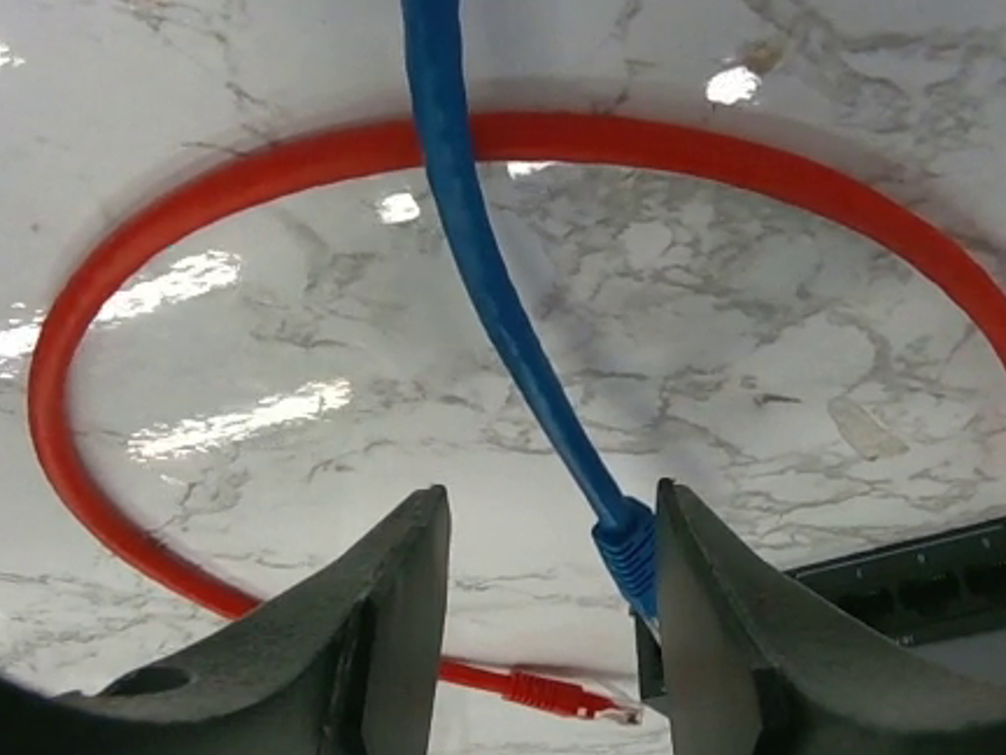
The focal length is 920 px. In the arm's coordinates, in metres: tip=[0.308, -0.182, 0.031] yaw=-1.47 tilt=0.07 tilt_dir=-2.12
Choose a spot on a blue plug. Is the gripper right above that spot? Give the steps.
Blue plug: at (627, 546)
Spot straight below the gripper: (537, 394)
Error right in the image ≈ 0.015 m
Error up in the image ≈ -0.017 m
Image right, in the arm's axes = (cos(yaw), sin(yaw)) = (cos(-1.47), sin(-1.47)) = (0.101, -0.995)
Image up, in the arm's axes = (-sin(yaw), cos(yaw)) = (0.995, 0.101)
Move = error right × image right + error up × image up = 0.015 × (0.101, -0.995) + (-0.017) × (0.995, 0.101) = (-0.015, -0.017) m
Target = tip + move = (0.308, -0.182) + (-0.015, -0.017) = (0.293, -0.199) m
Distance to move = √((-0.015)² + (-0.017)²) = 0.023 m
Lined up (within 0.02 m)? 0.023 ≥ 0.02, so no
